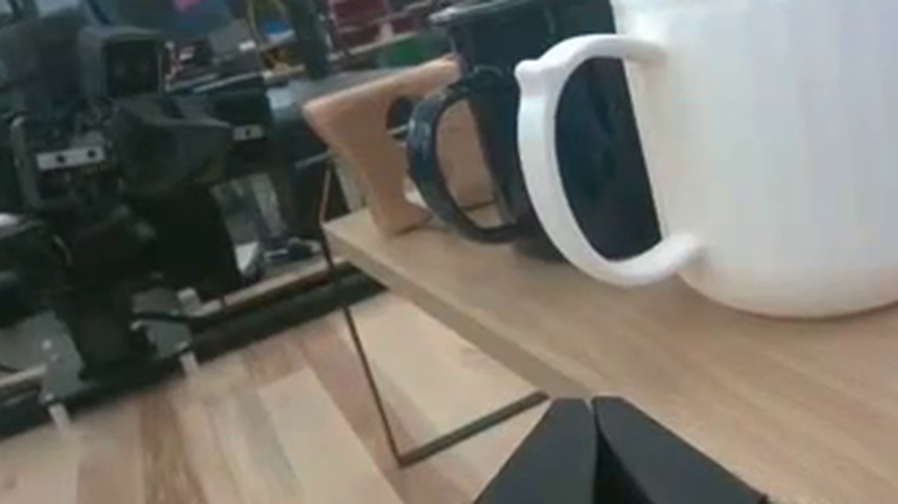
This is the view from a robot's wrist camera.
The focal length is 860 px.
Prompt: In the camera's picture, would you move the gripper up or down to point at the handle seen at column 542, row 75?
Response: Up

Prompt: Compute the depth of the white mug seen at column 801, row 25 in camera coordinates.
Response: 171 millimetres

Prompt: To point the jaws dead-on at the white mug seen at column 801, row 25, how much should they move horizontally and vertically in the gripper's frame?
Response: Right 50 millimetres, then up 44 millimetres

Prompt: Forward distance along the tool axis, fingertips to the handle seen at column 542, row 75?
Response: 90 millimetres

